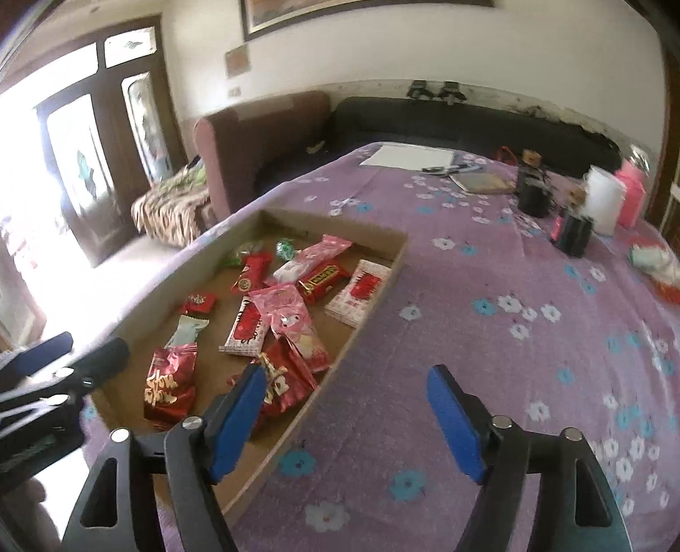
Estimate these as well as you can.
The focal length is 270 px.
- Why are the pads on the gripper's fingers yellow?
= They aren't yellow; the pads are blue.
- Depth of the point at (513, 130) from the viewer in m? Number only.
= 1.059
- Is the point at (420, 466) farther from the camera than the point at pixel (493, 344)? True or false?
= False.
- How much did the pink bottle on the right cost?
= The photo doesn't show what the bottle cost.
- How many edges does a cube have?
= Twelve edges
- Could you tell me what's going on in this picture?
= A gripper with two blue-padded fingers is held over a table with a flowery cloth, where a shallow box of wrapped snacks sits near some bottles and cups, with a sofa and an open doorway behind.
